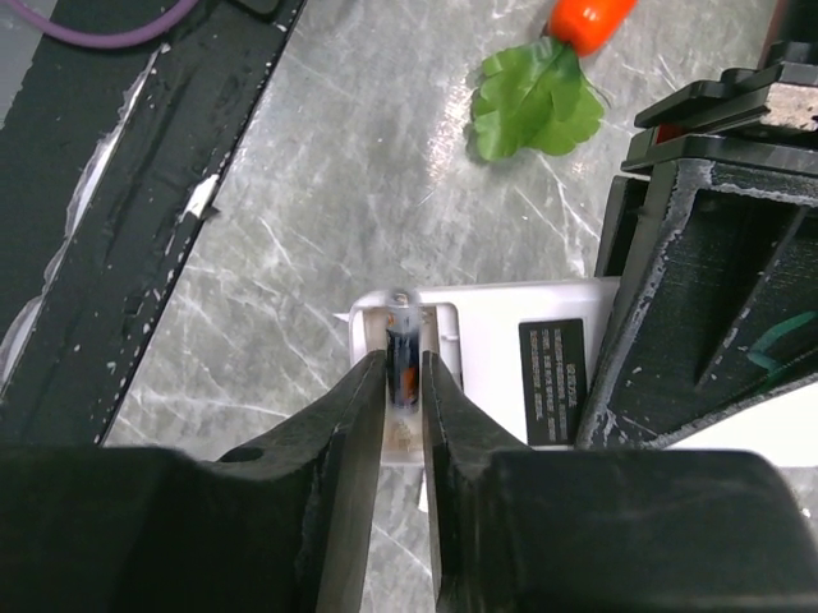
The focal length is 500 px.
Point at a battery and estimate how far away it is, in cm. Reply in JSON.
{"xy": [404, 313], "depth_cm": 14.1}
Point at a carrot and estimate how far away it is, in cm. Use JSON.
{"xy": [583, 24], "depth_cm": 33.9}
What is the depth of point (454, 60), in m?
0.356
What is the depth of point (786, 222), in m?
0.101
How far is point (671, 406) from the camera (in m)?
0.126
